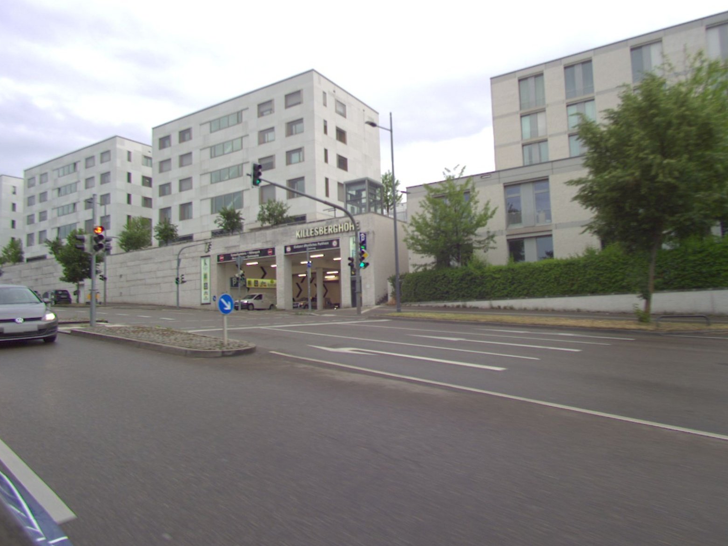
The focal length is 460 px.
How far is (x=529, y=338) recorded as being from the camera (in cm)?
1190

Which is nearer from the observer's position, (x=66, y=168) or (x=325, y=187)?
(x=325, y=187)

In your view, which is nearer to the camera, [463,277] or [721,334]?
[721,334]

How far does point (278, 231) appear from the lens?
41110 millimetres

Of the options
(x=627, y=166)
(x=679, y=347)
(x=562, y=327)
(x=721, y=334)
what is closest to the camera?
(x=679, y=347)

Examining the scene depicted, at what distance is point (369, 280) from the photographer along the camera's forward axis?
35587 mm

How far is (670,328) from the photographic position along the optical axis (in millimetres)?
12657

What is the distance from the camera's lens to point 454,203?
26.3 m

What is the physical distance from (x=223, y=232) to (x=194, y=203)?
630 centimetres

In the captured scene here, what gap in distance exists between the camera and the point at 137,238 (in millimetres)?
53499

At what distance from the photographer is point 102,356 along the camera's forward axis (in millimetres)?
9565

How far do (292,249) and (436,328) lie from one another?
26129 millimetres

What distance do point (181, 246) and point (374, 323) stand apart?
3576cm

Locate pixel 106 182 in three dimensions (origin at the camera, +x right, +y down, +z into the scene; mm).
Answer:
(-35708, -12198, 66459)

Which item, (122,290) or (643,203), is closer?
(643,203)

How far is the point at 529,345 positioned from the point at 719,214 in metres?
8.46

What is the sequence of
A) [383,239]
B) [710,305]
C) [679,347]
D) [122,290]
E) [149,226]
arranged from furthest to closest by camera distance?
[149,226], [122,290], [383,239], [710,305], [679,347]

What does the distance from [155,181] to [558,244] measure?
49.9 metres

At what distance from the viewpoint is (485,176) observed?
1232 inches

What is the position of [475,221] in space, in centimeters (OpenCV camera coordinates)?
(646, -289, 2644)

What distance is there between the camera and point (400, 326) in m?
16.4

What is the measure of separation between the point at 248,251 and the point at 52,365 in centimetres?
3489

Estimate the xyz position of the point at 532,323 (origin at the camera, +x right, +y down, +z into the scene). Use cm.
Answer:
(580, 169, 1564)
